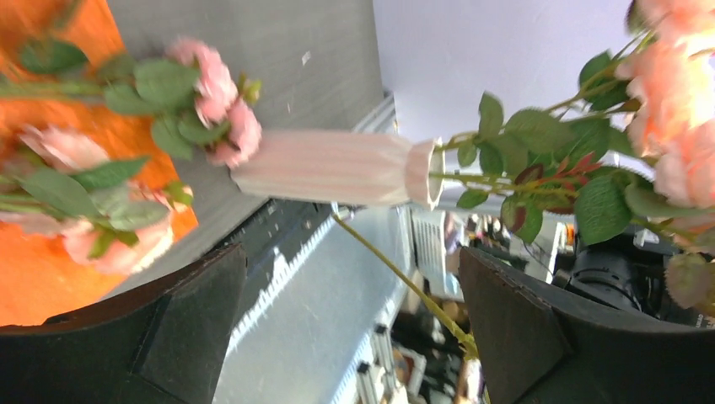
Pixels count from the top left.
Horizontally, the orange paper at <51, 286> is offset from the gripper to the left.
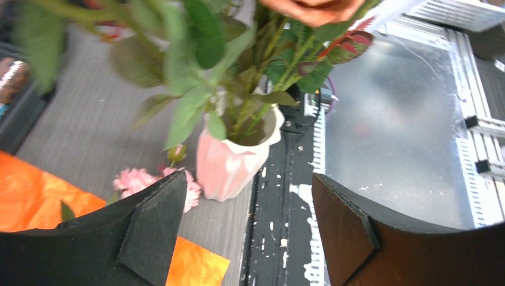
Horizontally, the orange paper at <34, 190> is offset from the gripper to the left.
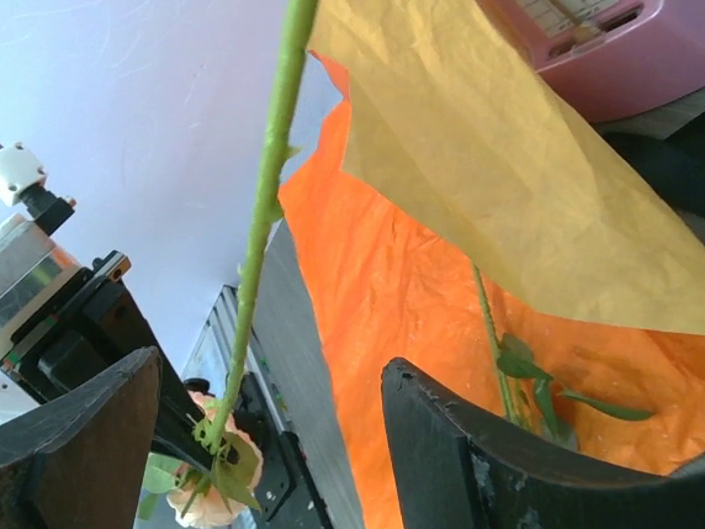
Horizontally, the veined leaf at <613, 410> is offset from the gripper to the right.
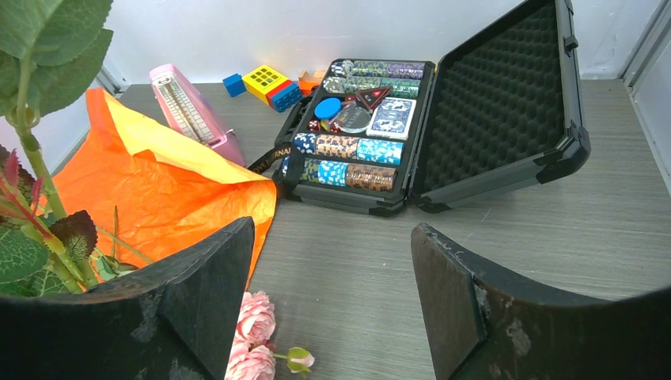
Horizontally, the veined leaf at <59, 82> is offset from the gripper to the left.
